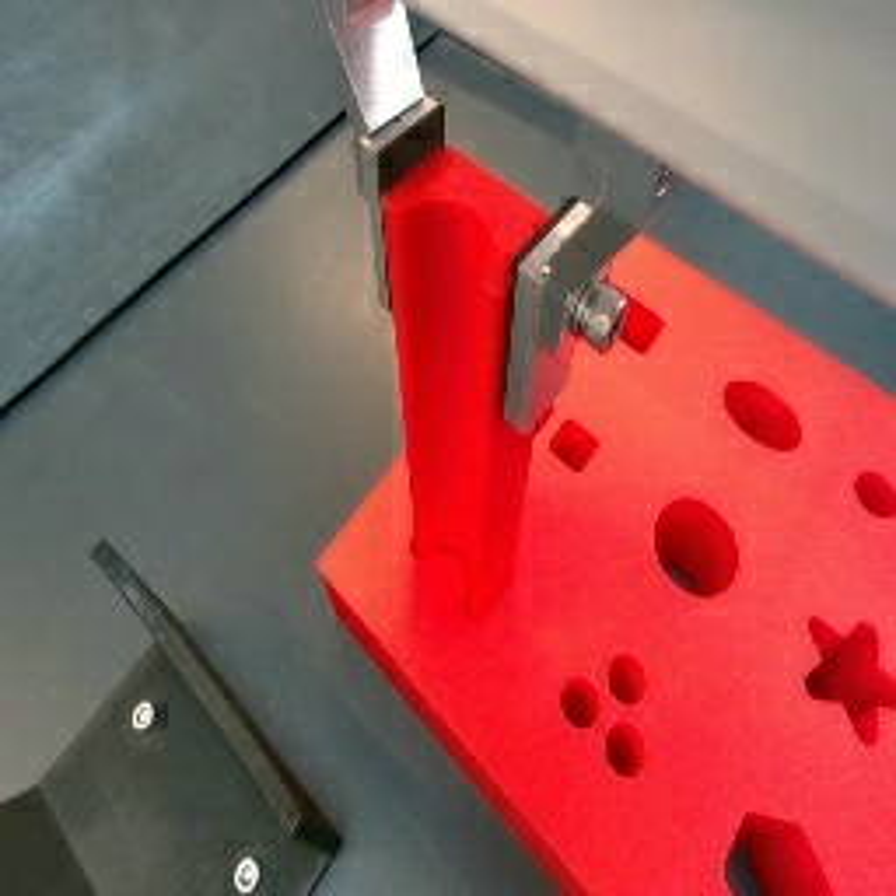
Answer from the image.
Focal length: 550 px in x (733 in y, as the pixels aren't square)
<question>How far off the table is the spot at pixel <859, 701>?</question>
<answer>approx. 34 millimetres</answer>
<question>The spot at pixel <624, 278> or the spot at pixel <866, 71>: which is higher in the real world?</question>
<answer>the spot at pixel <866, 71></answer>
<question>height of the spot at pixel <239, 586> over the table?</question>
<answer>approx. 0 millimetres</answer>
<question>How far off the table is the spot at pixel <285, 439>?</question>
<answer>approx. 0 millimetres</answer>
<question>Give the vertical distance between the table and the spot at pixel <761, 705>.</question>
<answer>approx. 50 millimetres</answer>
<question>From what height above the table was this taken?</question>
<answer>approx. 265 millimetres</answer>
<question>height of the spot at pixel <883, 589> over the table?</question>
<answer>approx. 50 millimetres</answer>
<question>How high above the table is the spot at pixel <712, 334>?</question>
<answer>approx. 49 millimetres</answer>
